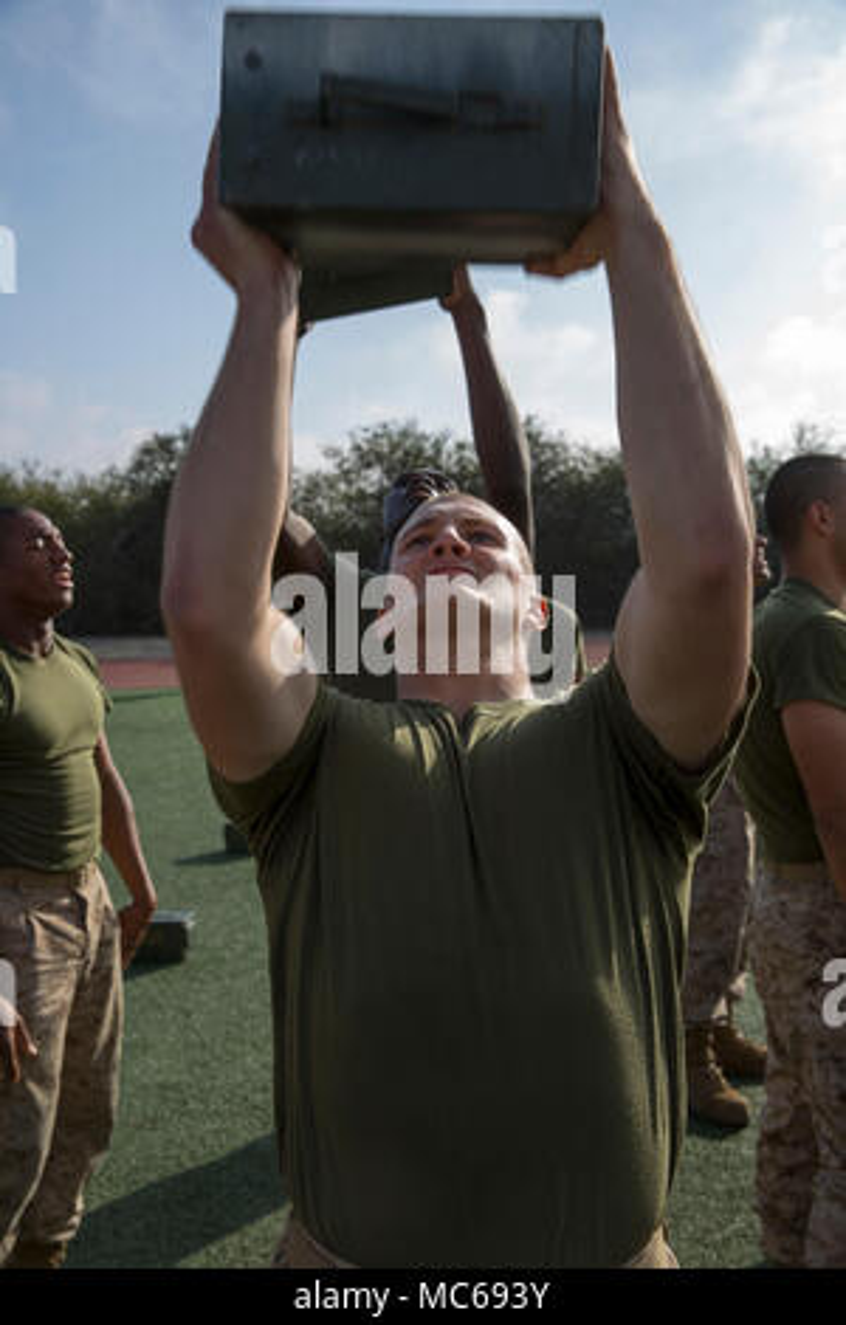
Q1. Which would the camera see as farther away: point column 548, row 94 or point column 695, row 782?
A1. point column 695, row 782

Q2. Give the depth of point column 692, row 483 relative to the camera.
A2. 110.9 cm

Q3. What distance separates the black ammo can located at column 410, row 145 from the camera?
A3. 104.6 cm

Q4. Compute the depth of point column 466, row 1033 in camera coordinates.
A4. 117.0 cm

